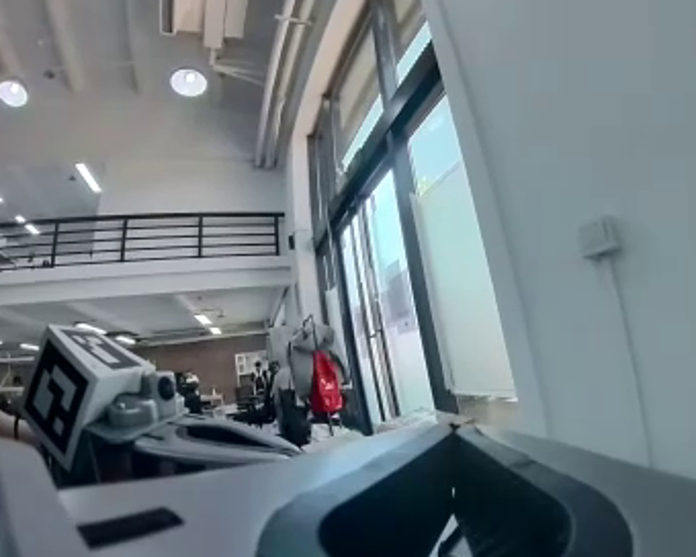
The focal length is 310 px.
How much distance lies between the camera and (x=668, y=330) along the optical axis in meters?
0.378

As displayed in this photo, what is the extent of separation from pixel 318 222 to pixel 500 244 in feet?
11.998

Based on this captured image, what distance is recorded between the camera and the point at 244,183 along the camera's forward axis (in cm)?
573.6

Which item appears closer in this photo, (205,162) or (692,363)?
(692,363)

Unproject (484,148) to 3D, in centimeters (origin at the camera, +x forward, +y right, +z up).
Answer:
(87.6, 41.0, 42.5)

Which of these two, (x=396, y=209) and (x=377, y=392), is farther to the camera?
(x=377, y=392)

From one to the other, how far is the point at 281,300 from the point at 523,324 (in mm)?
5645

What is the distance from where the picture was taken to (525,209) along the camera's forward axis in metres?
0.736

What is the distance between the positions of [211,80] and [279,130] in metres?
1.373

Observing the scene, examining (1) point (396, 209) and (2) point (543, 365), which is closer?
(2) point (543, 365)

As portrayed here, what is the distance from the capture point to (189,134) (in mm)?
5332

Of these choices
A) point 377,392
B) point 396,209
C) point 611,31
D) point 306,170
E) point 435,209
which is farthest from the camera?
point 306,170

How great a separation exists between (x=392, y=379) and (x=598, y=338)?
6.450ft

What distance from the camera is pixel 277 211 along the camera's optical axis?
18.833 ft

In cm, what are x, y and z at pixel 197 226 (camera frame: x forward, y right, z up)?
(530.1, -253.9, 84.7)

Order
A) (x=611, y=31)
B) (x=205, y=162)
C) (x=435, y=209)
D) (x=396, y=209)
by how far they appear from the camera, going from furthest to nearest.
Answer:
(x=205, y=162) > (x=396, y=209) > (x=435, y=209) > (x=611, y=31)

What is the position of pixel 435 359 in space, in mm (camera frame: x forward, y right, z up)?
(1752, 495, -486)

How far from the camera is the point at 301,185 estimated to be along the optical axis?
15.663 ft

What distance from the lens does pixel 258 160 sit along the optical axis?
228.71 inches

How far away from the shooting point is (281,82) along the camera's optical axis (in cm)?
423.1

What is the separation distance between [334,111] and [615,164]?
4142 mm

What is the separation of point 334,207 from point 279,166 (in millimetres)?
3209

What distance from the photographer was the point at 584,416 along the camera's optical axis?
567 millimetres
